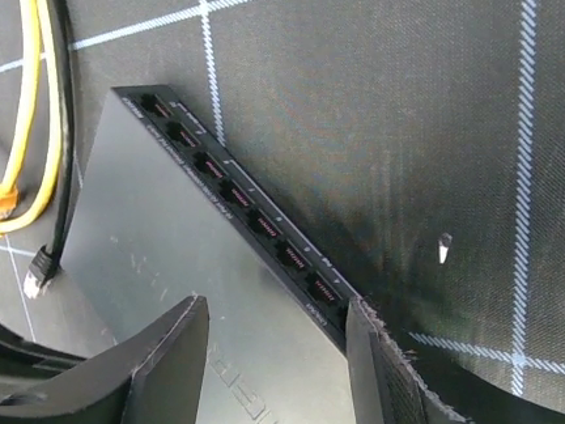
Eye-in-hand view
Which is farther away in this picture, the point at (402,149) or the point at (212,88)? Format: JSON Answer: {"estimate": "point at (212,88)"}
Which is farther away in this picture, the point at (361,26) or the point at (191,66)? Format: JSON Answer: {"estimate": "point at (191,66)"}
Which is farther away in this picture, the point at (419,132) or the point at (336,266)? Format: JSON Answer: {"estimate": "point at (336,266)"}
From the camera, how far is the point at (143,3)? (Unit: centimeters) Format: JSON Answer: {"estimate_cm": 19.9}
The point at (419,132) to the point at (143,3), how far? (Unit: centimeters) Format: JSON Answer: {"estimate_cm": 12.2}
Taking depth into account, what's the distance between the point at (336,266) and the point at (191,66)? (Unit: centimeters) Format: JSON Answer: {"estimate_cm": 9.0}
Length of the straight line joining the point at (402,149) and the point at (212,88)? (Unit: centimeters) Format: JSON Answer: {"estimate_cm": 7.6}
